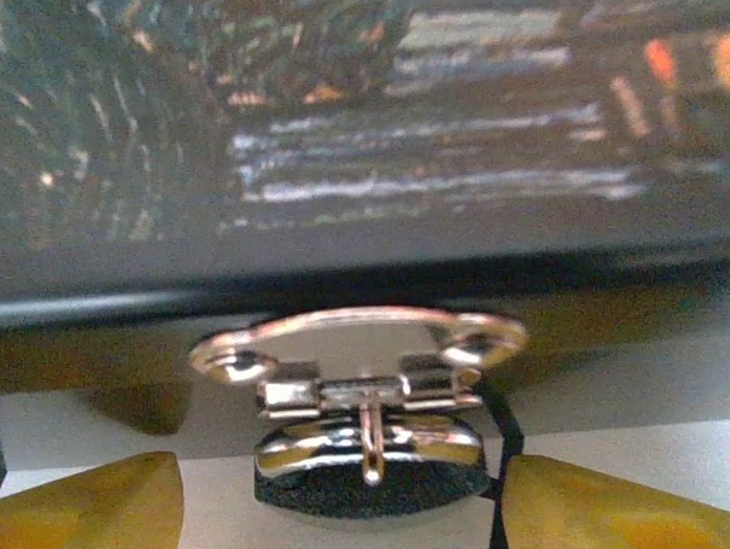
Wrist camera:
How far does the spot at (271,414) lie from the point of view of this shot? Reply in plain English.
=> Roughly 7.9 centimetres.
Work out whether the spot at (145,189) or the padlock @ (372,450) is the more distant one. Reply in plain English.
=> The padlock @ (372,450) is farther.
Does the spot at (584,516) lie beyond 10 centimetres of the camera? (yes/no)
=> no
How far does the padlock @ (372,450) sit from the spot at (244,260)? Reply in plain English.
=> roughly 3.8 centimetres
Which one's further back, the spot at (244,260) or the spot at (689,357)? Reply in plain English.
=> The spot at (689,357), I'd say.
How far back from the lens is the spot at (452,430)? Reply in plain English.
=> Its depth is about 8.4 centimetres.
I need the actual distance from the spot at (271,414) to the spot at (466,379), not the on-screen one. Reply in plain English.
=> Looks like 2.8 centimetres.
